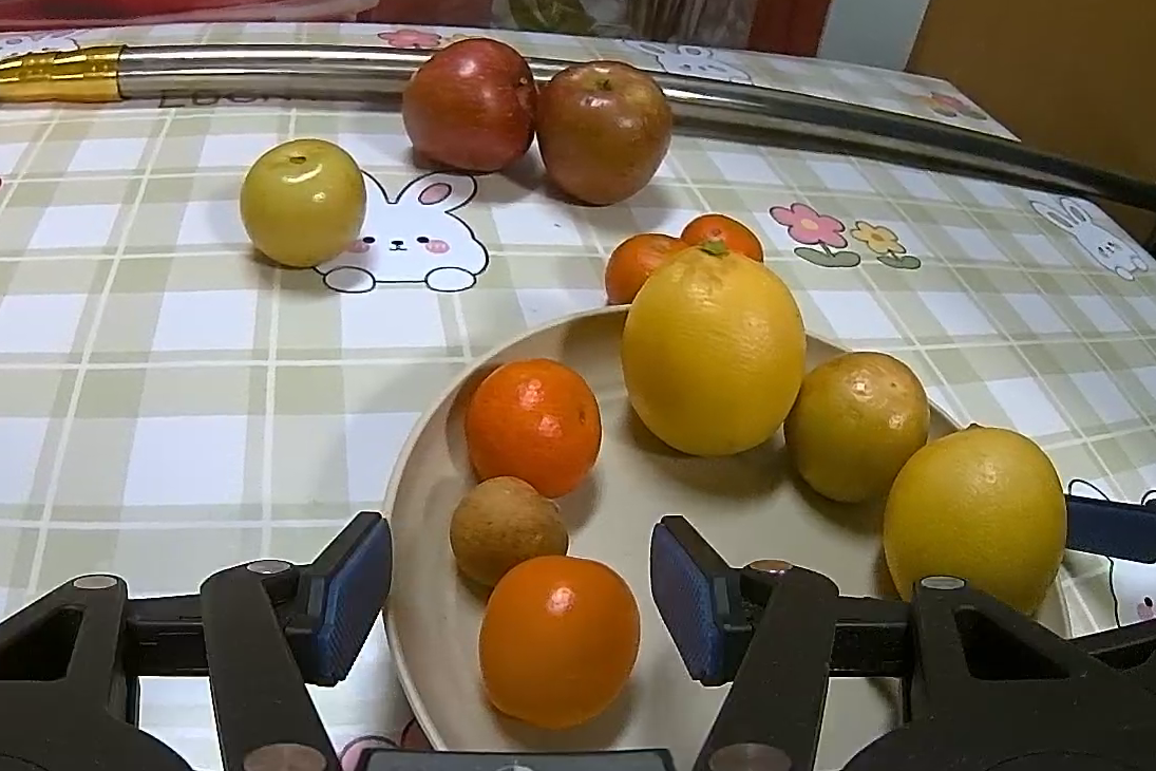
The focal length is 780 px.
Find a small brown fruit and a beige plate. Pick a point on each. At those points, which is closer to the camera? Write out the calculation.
Small brown fruit: pixel (508, 532), depth ≈ 17.2 cm
Beige plate: pixel (627, 520), depth ≈ 21.3 cm
Compare the depths: 17.2 < 21.3
Answer: small brown fruit
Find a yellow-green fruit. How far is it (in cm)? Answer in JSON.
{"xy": [856, 427], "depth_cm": 20.5}
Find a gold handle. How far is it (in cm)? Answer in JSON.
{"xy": [48, 77], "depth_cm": 34.6}
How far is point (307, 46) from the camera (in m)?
0.374
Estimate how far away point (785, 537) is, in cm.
21.3
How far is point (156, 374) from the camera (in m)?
0.229
